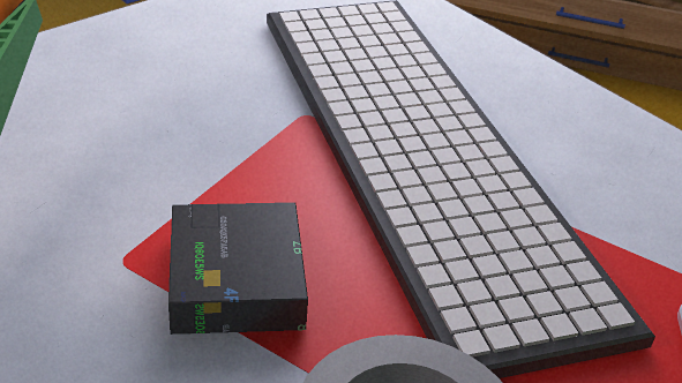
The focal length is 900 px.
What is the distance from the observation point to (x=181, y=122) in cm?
71.1

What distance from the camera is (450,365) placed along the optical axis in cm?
47.9

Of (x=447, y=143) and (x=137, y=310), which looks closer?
(x=137, y=310)

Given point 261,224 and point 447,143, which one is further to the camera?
point 447,143

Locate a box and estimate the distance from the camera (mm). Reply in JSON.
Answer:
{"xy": [235, 269], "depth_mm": 549}

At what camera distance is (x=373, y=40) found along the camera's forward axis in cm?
79.7

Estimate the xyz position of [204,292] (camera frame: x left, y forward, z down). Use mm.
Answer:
(80, 532, 60)

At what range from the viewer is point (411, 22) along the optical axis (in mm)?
833

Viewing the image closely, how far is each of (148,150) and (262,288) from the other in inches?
7.68

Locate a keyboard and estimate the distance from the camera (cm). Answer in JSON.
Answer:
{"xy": [451, 197], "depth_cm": 63.6}

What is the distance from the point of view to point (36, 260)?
0.58 metres

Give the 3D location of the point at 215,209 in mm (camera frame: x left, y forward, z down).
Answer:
(83, 590, 12)

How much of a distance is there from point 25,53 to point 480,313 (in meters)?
0.30

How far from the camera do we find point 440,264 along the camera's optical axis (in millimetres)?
582

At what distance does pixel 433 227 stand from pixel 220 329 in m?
0.16

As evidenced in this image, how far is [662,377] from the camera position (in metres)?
0.55

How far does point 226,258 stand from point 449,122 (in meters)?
0.24

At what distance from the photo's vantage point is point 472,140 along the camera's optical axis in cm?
69.6
